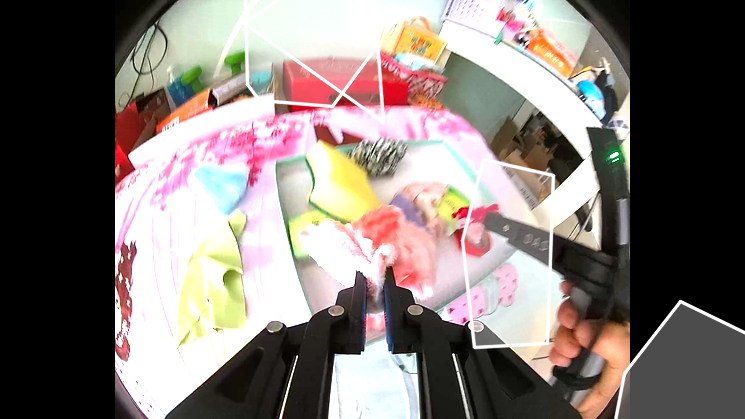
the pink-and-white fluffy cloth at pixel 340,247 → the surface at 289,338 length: 65 mm
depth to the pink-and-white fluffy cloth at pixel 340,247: 120 mm
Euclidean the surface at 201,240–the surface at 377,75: 552 mm
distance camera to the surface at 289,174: 248 mm
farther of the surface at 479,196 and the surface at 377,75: the surface at 377,75
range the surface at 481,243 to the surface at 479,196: 95 mm
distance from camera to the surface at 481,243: 237 mm
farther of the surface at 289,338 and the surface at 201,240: the surface at 201,240
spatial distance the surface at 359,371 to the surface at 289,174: 251 mm
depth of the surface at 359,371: 151 mm
